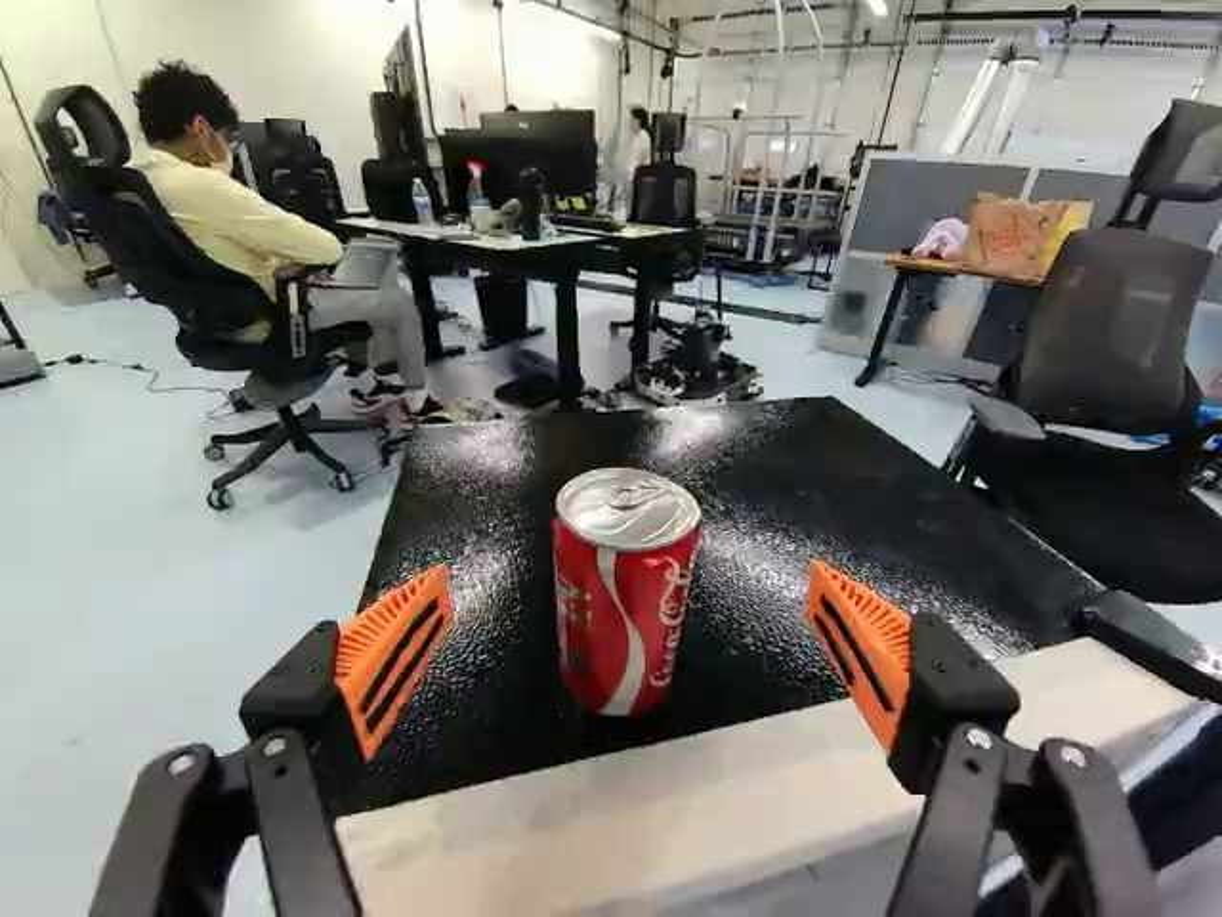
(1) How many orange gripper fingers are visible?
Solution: Two
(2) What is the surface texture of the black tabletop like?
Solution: Shiny and finely pebbled
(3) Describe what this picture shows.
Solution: A red Coca-Cola can stands on a black tabletop between two orange gripper fingers, with a person in an office chair, desks and monitors in the room behind.
(4) Longest side of the red drink can at pixel (629, 595) — how long? (in inches) Tell me briefly.
Solution: Maybe 4.4 inches.
(5) is the red drink can at pixel (629, 595) thinner than 1.3 inches across
Return a boolean.
Solution: False
